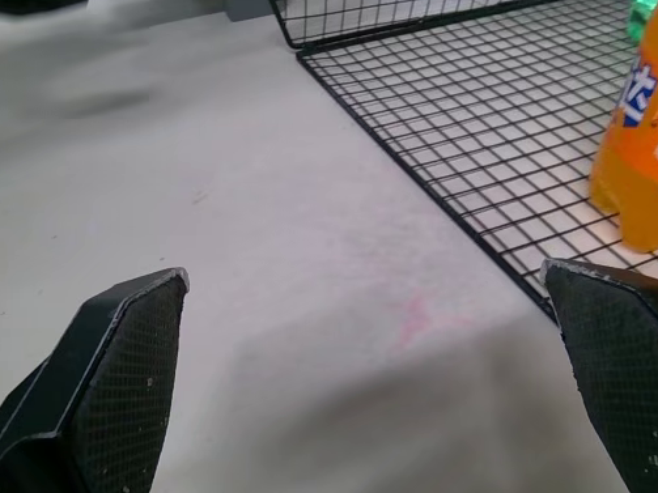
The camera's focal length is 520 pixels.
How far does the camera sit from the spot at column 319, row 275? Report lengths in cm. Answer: approximately 18.8 centimetres
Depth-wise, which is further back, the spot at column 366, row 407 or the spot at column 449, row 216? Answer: the spot at column 449, row 216
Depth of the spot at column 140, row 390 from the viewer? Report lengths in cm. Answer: approximately 7.6 centimetres
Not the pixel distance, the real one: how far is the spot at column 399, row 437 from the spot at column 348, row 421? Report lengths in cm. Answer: approximately 1.5 centimetres
